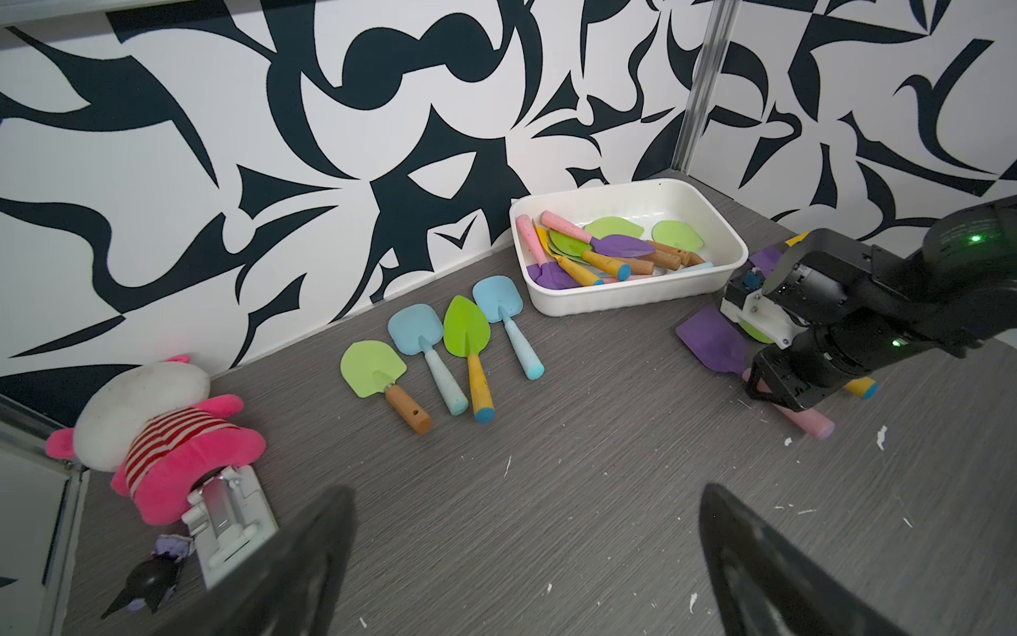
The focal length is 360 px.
In this image, is the white storage box at pixel column 662, row 200 narrower than 70 cm? Answer: yes
Find the distance between the white storage box at pixel column 662, row 200 and the camera. In centimetres, please. Answer: 69.6
